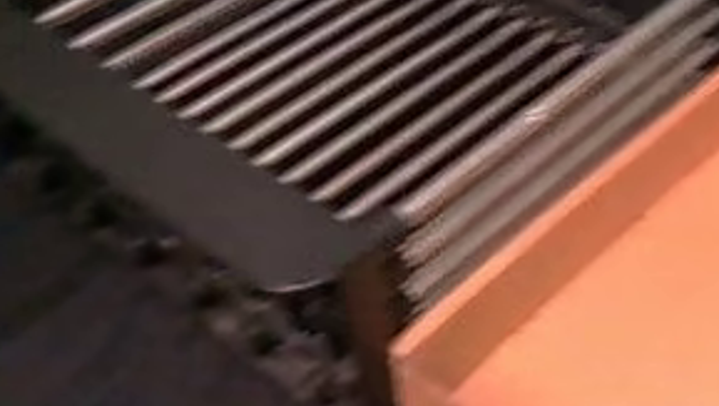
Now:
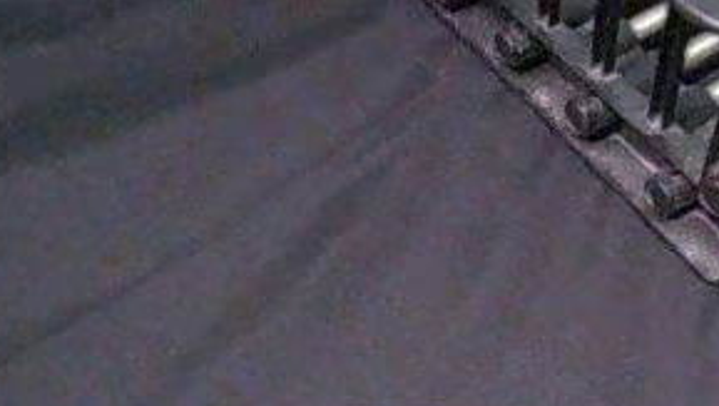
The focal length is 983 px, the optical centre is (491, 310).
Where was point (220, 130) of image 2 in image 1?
out of view
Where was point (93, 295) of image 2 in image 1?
out of view
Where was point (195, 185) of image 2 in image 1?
out of view
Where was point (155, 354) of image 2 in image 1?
out of view
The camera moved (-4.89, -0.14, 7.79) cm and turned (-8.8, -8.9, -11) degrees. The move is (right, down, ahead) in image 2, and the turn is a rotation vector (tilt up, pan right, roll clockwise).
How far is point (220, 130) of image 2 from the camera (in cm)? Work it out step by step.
In image 1: out of view, so can't triangulate
Depth by eye ≈ 27.2 cm
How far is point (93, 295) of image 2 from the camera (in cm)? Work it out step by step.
In image 1: out of view, so can't triangulate
Depth by eye ≈ 24.3 cm
